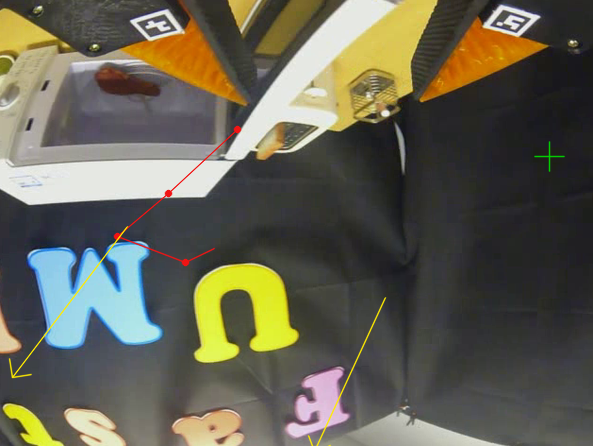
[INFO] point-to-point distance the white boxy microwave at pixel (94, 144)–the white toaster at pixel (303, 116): 12 in
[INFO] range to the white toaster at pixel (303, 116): 18 in
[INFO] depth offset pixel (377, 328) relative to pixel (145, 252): 11 in
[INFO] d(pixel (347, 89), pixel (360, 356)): 39 in
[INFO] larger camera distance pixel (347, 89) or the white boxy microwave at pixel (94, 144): pixel (347, 89)
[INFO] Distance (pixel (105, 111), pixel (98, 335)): 25 in
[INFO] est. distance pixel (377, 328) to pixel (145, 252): 32 in
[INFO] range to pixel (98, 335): 26 in
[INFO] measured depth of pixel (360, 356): 40 in
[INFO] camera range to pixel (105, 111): 18 in
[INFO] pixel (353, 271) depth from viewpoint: 38 in
